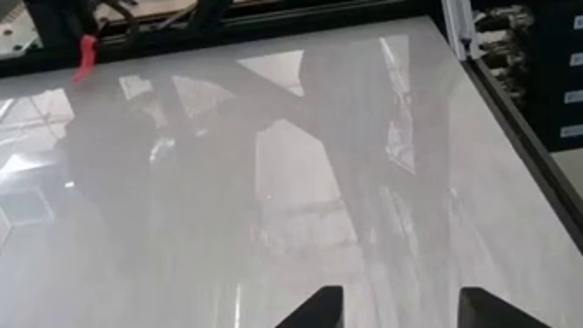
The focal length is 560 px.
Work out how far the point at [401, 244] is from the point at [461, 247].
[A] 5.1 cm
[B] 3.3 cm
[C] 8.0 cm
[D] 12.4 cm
[B]
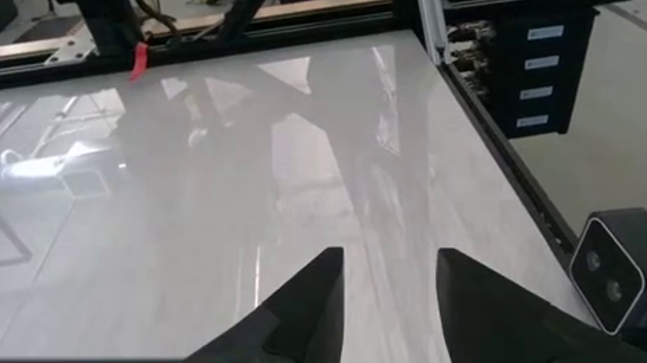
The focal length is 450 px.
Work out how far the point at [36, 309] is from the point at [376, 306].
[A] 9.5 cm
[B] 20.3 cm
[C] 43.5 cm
[B]
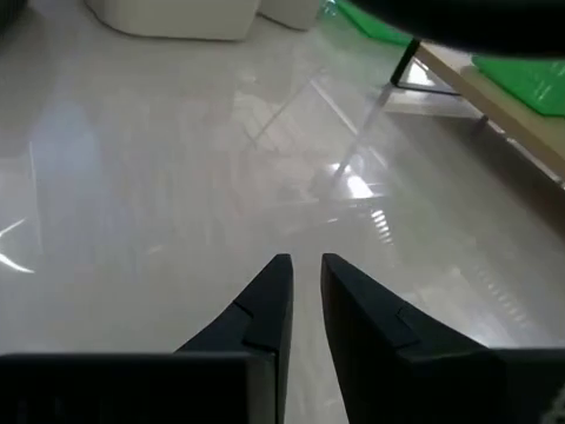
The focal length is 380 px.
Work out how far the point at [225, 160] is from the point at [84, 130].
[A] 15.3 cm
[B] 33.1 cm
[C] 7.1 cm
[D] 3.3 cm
[C]
